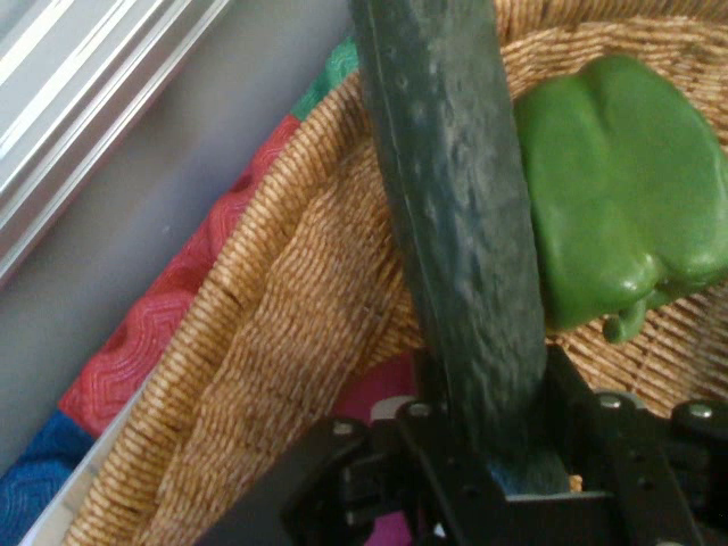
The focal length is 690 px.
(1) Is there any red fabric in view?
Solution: Yes, there is.
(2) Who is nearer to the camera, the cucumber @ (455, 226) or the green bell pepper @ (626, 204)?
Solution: The cucumber
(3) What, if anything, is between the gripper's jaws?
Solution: The gripper's jaws are around the end of a long dark green cucumber.
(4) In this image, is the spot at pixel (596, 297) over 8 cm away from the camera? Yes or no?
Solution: Yes
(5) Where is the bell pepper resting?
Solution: The bell pepper is in the woven basket.
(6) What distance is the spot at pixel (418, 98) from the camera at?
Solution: Approximately 14.9 cm
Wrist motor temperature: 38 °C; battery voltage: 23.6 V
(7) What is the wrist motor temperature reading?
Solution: The wrist motor temperature is 38 °C.
